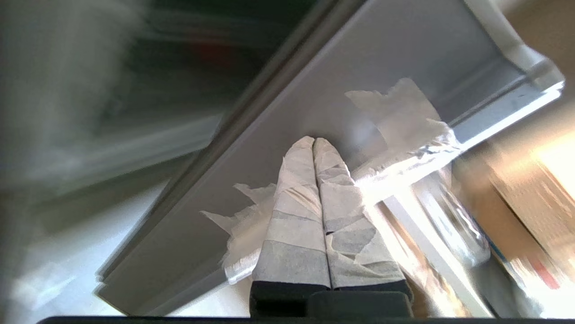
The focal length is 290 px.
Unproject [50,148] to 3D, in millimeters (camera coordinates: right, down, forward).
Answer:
(-260, -19, 318)

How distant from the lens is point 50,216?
1.107 feet

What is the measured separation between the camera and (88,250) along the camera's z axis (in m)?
0.39

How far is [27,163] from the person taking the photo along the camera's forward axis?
0.31m

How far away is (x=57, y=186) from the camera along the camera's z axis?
0.35m

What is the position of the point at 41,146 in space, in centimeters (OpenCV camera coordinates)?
(-26.1, -2.1, 30.6)

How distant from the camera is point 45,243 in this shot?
320 mm

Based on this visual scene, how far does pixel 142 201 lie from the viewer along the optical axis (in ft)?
1.38

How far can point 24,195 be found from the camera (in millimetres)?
324

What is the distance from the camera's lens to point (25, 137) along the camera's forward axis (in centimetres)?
28.0

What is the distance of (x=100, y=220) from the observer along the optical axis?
1.207ft

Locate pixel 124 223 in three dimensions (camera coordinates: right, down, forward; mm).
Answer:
(-237, 83, 420)
